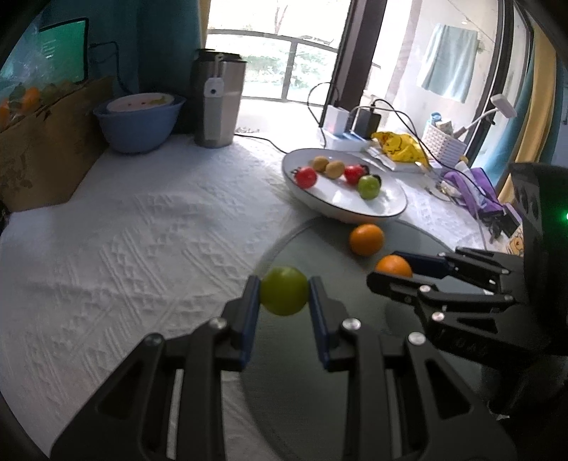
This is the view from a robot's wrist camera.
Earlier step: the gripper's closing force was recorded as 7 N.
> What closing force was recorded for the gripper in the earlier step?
7 N
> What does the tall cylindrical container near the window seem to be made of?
Metal
> For this image, determine the depth of the spot at 451,317. Reply in plain English.
Maybe 0.081 m.
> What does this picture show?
A black robot gripper holds a round yellow-green fruit over a table with a plate of fruit, a bowl and other household items, in front of a window.
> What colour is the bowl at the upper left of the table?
Blue
> Of the white basket @ 444,142 and the green fruit @ 284,291, which is a longer way from the camera? Reply in plain English.
That's the white basket.
